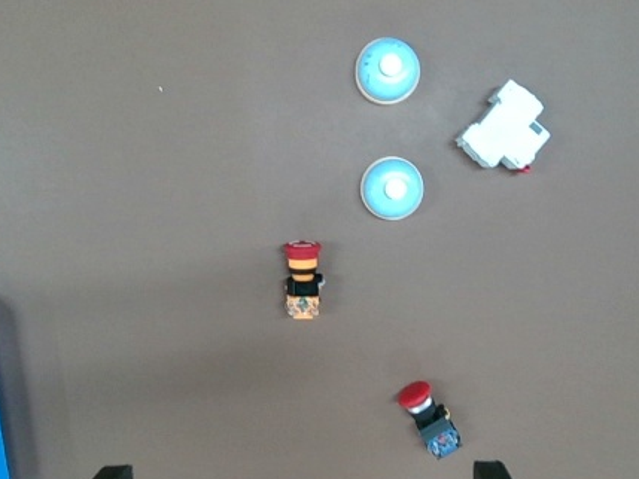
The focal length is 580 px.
[request] What's the range from the camera to point <398, 238> in inches?
[reply] 23.8
[request] How far is point <426, 272> from me, looking through this camera in inches?
[reply] 23.9
[request] Could you estimate how far point <203, 143> is from the camera in inches?
[reply] 23.5
[request] Estimate the distance between the camera and point <414, 189>. In inches, please.
[reply] 22.5
[request] Find the distance between point <636, 391> and the camera. In inches, please.
[reply] 24.2
[request] Point <474, 200> — depth in inches?
[reply] 23.5
